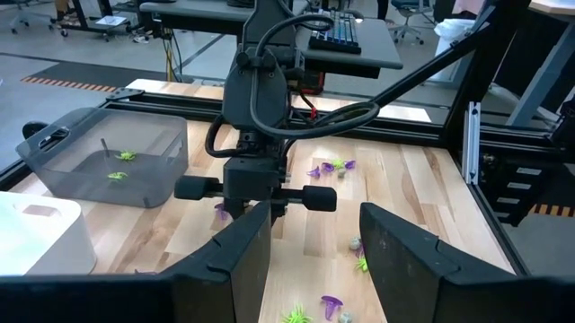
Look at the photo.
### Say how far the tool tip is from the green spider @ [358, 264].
28.9 cm

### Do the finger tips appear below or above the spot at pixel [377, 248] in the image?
above

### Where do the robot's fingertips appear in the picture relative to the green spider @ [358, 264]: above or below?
above

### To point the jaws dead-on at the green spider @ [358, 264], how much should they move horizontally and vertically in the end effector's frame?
right 7.5 cm, down 18.9 cm

